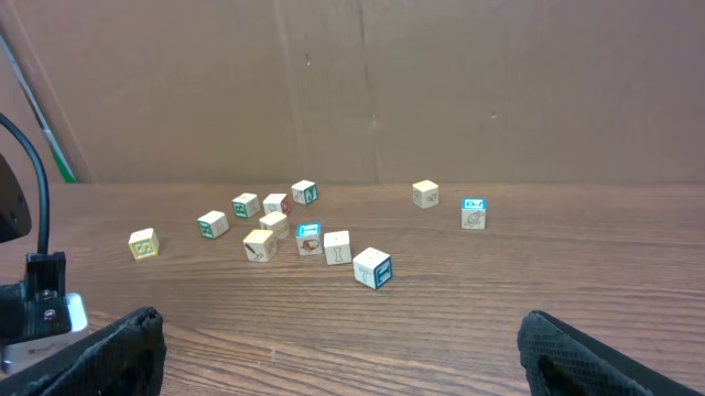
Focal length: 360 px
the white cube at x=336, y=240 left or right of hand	Left.
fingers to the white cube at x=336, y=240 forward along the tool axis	12.0 in.
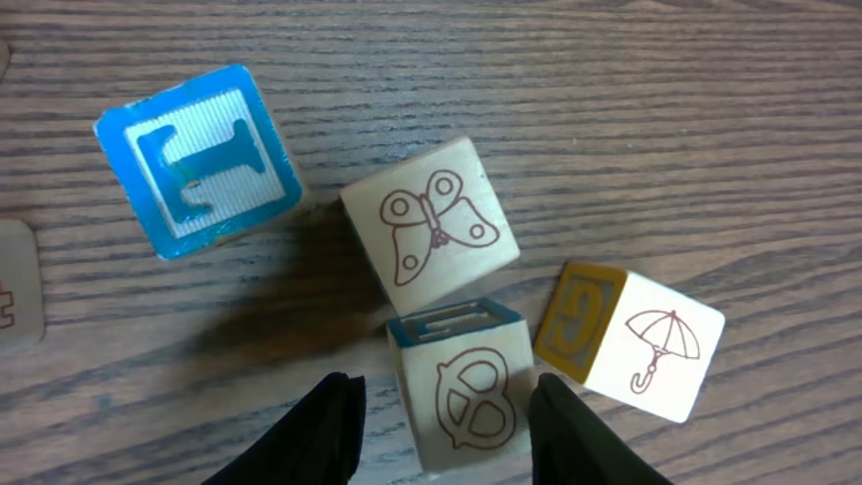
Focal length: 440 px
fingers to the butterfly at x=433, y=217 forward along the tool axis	0.6 in.
